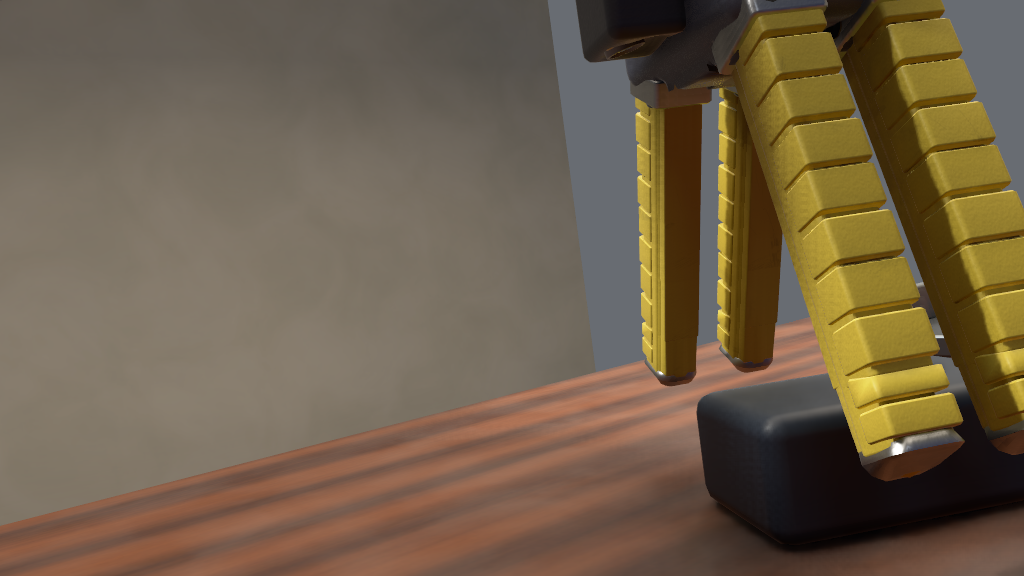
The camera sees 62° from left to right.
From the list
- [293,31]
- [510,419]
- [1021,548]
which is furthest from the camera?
[293,31]

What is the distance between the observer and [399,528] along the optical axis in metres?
0.275

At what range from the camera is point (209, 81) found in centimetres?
281.3

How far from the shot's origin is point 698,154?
273 mm

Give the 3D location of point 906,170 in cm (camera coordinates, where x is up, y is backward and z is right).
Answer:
(2.7, -19.7, 9.1)

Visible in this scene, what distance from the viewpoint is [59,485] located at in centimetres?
249.0

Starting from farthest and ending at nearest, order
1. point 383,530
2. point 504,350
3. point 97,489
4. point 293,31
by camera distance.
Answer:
point 504,350, point 293,31, point 97,489, point 383,530

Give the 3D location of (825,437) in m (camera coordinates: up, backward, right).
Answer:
(-0.037, -0.212, 0.078)

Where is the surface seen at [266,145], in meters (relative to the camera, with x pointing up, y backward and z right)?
(0.489, -2.920, -0.843)

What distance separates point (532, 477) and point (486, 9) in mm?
3430

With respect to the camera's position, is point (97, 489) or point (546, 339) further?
point (546, 339)

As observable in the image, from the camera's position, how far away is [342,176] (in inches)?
121.53

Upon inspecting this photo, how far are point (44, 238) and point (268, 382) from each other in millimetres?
816

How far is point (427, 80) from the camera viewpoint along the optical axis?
332.7 centimetres

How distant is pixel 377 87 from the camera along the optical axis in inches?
125.66

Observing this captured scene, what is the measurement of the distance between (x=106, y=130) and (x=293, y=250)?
694 millimetres

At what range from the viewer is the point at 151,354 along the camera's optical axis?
8.732ft

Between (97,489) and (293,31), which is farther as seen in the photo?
(293,31)

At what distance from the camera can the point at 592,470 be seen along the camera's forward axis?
31.4 centimetres

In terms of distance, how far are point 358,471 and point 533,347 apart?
3.225m

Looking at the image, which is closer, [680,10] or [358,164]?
[680,10]

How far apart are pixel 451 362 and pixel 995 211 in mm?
3180

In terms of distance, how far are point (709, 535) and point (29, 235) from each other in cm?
268.5
